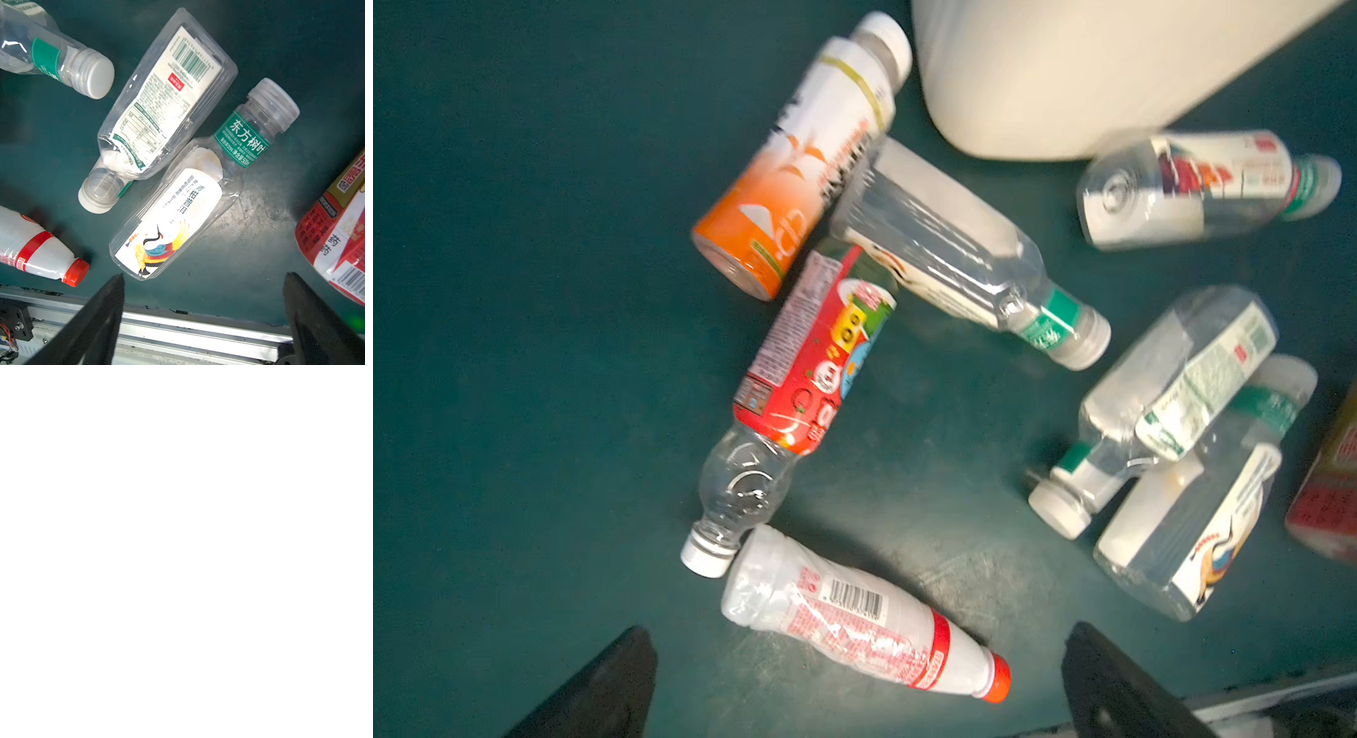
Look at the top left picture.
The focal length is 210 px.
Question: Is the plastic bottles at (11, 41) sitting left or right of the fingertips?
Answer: Looks like left.

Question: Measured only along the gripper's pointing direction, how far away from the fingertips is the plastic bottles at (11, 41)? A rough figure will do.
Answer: About 6 inches along the axis.

